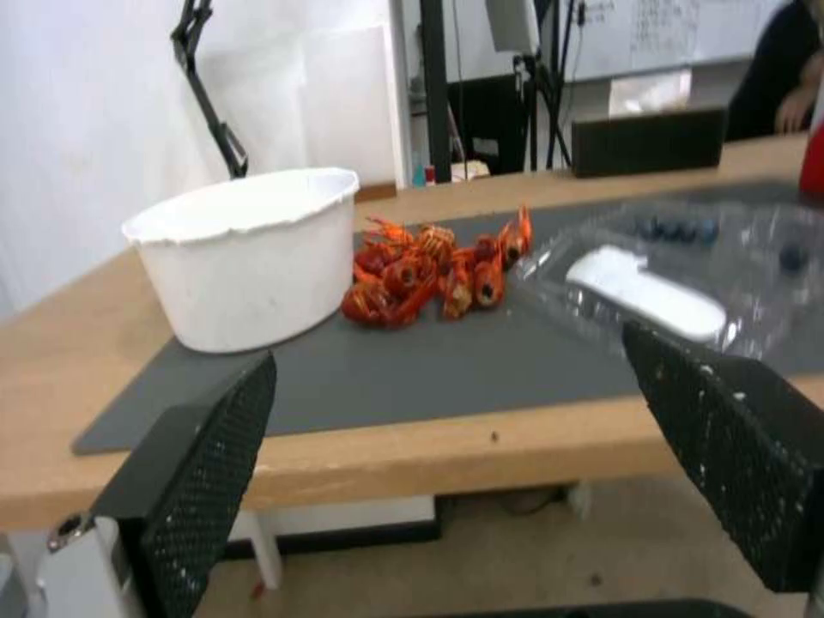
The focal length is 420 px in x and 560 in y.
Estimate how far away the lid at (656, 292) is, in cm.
31.4
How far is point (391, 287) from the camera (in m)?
0.379
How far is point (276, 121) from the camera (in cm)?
81.1
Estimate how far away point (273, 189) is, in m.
0.515
